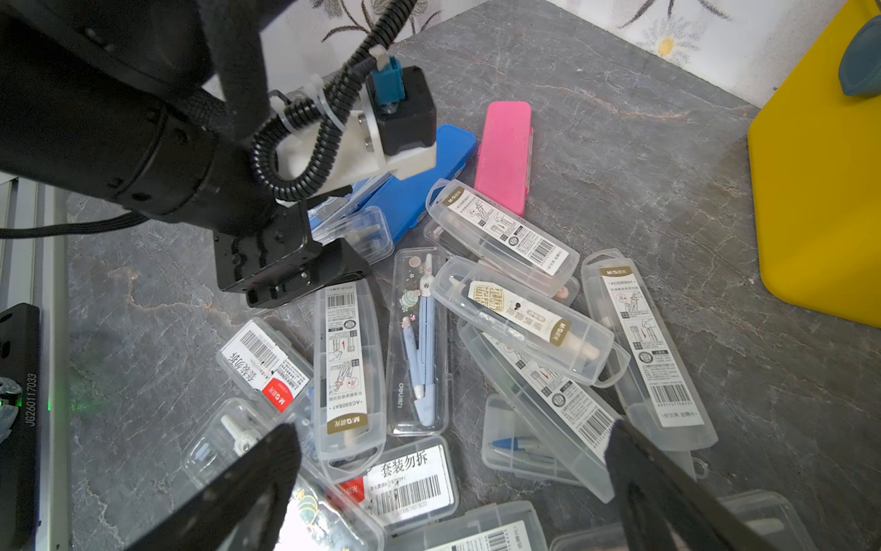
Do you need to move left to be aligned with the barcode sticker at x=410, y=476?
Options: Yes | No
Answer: Yes
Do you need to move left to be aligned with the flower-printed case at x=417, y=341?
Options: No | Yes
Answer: Yes
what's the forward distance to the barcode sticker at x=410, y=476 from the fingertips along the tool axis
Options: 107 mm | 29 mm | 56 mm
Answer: 56 mm
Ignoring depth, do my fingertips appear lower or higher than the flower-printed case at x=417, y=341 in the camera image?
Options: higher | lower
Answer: lower
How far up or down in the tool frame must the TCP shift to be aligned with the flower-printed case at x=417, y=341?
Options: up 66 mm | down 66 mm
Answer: down 66 mm
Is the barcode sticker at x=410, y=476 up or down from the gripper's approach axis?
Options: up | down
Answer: down
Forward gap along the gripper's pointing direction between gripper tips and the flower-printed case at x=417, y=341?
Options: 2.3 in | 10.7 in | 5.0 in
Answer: 5.0 in
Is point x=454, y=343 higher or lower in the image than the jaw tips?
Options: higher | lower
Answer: higher
